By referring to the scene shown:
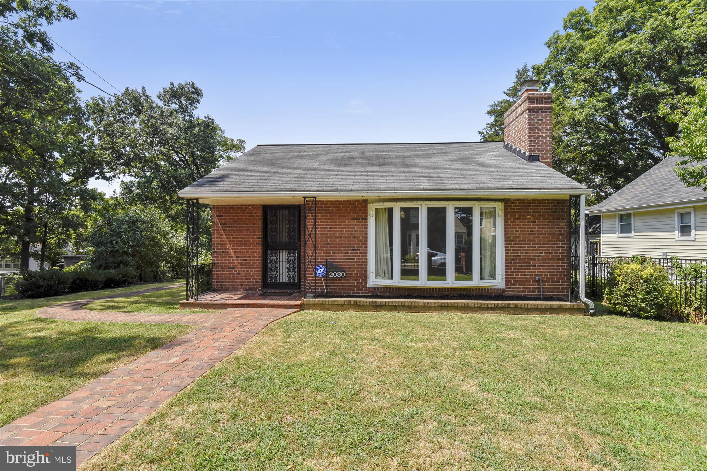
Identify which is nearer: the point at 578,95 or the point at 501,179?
the point at 501,179

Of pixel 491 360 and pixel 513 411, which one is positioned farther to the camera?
pixel 491 360

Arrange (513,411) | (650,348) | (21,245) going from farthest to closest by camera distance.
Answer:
(21,245)
(650,348)
(513,411)

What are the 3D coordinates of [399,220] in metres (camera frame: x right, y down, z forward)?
(1.09, -0.35, 7.70)

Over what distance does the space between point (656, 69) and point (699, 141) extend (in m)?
18.3

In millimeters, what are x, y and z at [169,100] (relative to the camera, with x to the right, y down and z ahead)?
(-11858, -8743, 21203)

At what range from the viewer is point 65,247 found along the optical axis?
79.2 feet

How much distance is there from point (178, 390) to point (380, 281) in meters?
5.06

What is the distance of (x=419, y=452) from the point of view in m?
2.56

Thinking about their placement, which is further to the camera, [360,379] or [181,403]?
[360,379]

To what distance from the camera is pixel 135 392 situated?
3.51m

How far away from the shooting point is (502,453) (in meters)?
2.55

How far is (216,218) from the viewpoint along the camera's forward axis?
8.77m

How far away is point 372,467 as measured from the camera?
2.40 meters

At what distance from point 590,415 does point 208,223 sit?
19.0 m

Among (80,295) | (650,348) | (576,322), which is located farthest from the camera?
(80,295)

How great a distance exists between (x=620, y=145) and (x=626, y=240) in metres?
9.26

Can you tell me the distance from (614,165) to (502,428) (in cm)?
2548

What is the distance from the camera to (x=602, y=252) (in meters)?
16.7

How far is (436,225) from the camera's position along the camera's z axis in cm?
760

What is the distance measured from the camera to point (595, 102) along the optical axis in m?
20.5

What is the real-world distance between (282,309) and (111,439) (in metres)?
4.72

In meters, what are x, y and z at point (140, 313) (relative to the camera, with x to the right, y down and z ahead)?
(-4.65, 1.71, 7.17)
